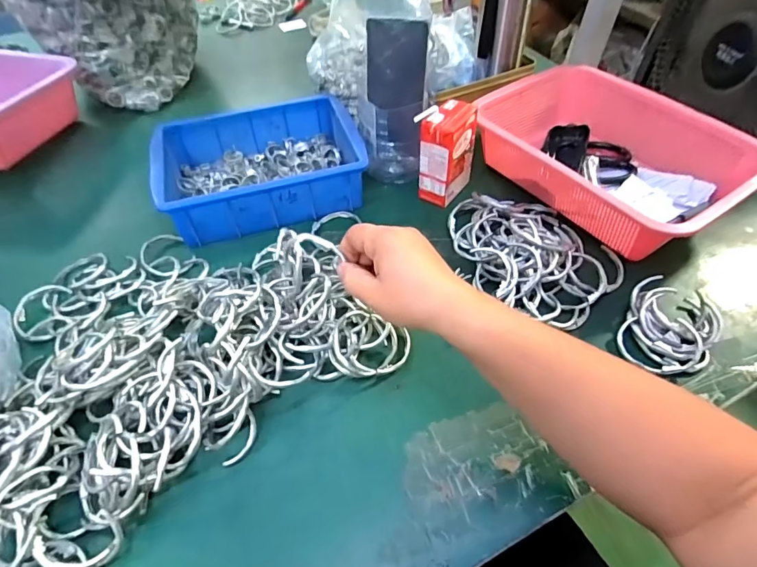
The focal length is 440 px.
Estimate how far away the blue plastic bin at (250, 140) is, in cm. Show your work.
Edge pixels: (151, 190), (366, 147)
True size: about 28.3 cm
Size in the image = sqrt((366 - 151)^2 + (190 - 147)^2) = 219 px
Distance = focal length * true size / size in the image = 440 * 28.3 / 219 = 56.9 cm
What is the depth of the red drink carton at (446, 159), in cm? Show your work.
Edge pixels: (445, 102), (445, 207)
True size: about 13.0 cm
Size in the image = 207 - 102 = 105 px
Distance = focal length * true size / size in the image = 440 * 13.0 / 105 = 54.5 cm
